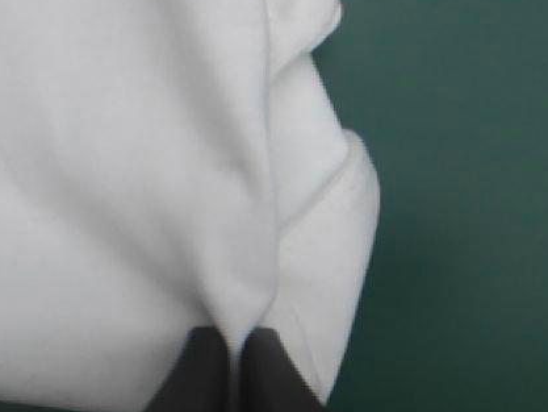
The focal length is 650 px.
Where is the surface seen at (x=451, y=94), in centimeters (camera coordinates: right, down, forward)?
(4.7, -3.0, 17.9)

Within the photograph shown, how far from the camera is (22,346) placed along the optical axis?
0.141m

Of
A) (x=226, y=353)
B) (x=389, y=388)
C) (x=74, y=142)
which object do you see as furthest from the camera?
(x=389, y=388)

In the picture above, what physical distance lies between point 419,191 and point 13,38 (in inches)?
4.37

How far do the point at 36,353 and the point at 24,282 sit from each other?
1.6cm

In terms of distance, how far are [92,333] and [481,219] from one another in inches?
4.22

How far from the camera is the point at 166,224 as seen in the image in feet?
0.442

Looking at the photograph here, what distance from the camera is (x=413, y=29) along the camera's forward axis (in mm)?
178

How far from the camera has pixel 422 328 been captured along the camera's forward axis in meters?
0.186

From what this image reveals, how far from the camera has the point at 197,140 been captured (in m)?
0.137

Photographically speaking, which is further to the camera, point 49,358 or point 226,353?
point 49,358

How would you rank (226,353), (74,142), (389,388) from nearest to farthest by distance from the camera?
(226,353)
(74,142)
(389,388)

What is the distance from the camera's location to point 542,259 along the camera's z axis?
0.183m

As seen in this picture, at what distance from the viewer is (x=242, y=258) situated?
0.131 metres

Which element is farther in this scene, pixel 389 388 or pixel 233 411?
pixel 389 388

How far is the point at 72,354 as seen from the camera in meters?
0.141

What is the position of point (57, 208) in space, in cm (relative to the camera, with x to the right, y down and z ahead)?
(-4.8, 0.1, 14.1)

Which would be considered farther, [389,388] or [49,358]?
[389,388]

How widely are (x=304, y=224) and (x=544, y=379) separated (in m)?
0.089

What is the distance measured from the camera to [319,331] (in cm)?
14.6

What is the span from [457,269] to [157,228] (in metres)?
0.090

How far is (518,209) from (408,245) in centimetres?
3.0

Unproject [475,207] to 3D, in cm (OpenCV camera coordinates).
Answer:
(5.4, 0.0, 18.2)
